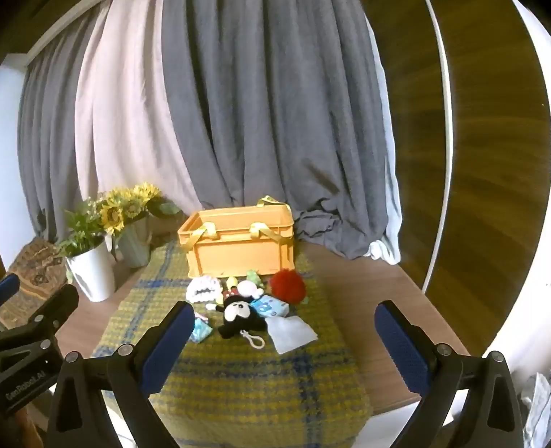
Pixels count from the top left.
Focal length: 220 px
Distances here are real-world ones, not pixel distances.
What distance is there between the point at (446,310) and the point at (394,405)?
0.260 meters
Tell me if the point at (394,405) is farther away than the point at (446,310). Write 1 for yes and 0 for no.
0
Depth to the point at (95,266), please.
0.436 meters
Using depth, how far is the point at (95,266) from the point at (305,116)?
0.709 meters
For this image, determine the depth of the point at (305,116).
0.582 meters
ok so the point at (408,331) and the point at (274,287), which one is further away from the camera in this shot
the point at (274,287)
